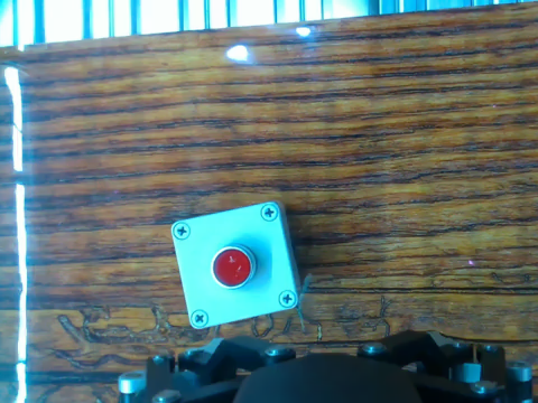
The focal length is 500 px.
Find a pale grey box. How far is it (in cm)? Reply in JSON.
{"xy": [267, 242], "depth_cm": 32.9}
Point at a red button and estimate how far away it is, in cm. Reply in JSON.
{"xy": [231, 266], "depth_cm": 31.5}
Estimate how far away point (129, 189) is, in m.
0.408
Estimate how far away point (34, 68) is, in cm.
40.8
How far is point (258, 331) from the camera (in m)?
0.409
